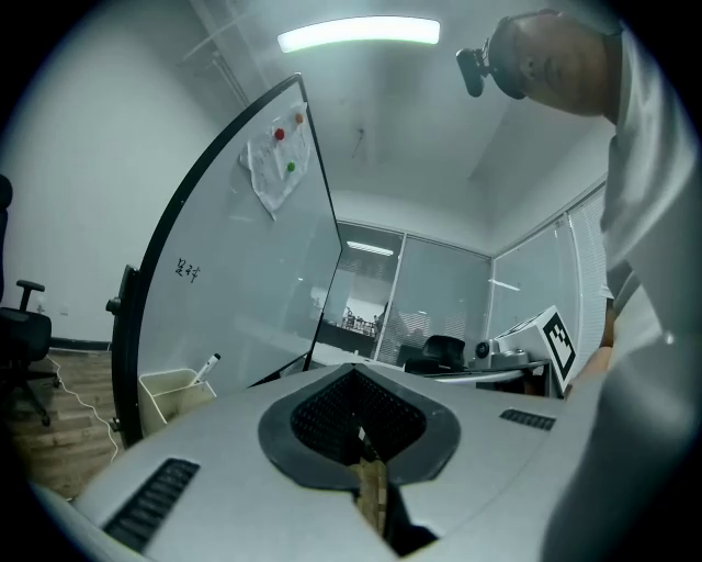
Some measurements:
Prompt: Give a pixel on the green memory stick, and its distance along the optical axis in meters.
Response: no green memory stick in this image

Prompt: Of the two, the dark cap and the spot at pixel (335, 197), which is closest to the camera?
Response: the dark cap

